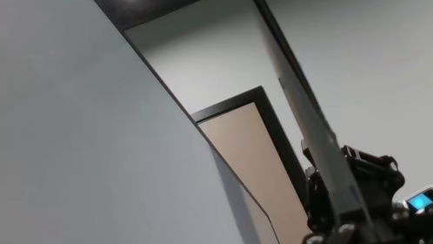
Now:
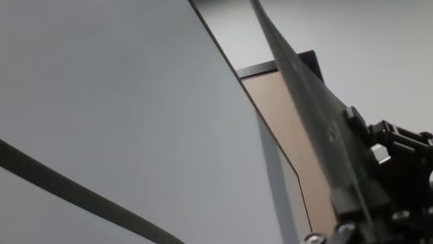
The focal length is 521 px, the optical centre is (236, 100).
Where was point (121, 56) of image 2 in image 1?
[95, 140]
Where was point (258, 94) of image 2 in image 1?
[216, 136]
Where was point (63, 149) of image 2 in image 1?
out of view
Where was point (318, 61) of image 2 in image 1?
[267, 95]
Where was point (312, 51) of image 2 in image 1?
[260, 87]
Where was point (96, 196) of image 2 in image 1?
out of view
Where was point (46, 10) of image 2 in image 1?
[16, 111]
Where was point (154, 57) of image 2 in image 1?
[125, 131]
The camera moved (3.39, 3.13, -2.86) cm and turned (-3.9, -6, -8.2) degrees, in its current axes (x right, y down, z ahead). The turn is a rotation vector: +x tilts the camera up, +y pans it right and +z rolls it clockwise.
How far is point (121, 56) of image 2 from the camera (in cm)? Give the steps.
In image 1: (95, 140)
Lens distortion: small
Corrected for the turn = (95, 140) rotated by (3.9, 6, 8.2) degrees = (151, 88)
Disparity in y = 88 - 56 = 32 px
Pixels from centre = 88 - 100 = -12 px
Depth = (focal length * move down - pixels from centre * move ahead) / disparity = (521 * 3.13 - (-12) * (-2.86)) / 32 = (1630.73 - 34.32) / 32 = 1596.41 / 32 = 49.9 cm
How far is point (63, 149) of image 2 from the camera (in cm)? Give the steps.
In image 1: out of view, so can't triangulate
Depth ~ 34.8 cm
